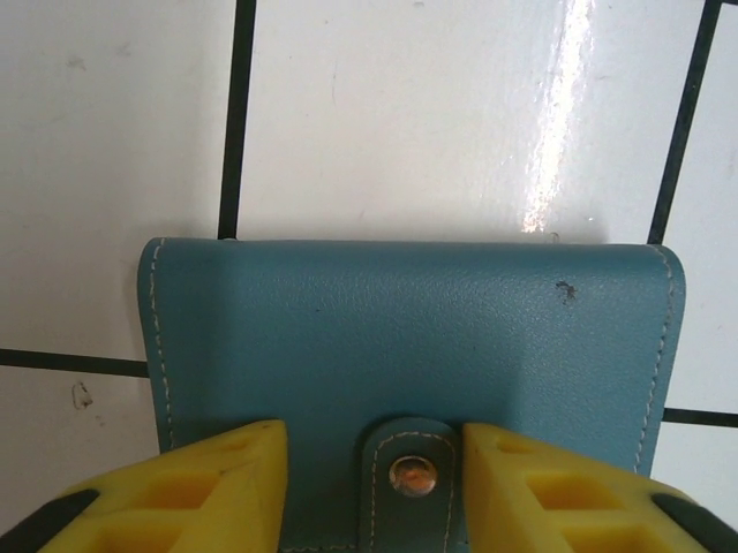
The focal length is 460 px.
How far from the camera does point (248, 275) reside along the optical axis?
0.280ft

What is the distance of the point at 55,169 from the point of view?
0.311 feet

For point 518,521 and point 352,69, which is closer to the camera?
point 518,521

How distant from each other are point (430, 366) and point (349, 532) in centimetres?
4.2

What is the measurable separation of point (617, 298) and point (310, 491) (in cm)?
7.4

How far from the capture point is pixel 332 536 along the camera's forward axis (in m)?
0.10

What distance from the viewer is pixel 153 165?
0.10m

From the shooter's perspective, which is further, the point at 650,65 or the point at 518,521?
the point at 650,65

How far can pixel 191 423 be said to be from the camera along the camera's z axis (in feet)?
0.29

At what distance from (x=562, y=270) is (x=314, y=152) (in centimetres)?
5.7

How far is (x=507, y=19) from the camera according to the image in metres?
0.10

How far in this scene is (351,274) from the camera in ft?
0.28

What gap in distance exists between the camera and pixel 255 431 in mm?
85

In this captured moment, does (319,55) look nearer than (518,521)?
No

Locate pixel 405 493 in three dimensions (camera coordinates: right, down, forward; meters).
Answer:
(0.008, 0.044, 0.092)

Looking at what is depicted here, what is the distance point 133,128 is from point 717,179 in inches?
5.27

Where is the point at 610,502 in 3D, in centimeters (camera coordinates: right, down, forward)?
(3.5, 3.2, 6.4)
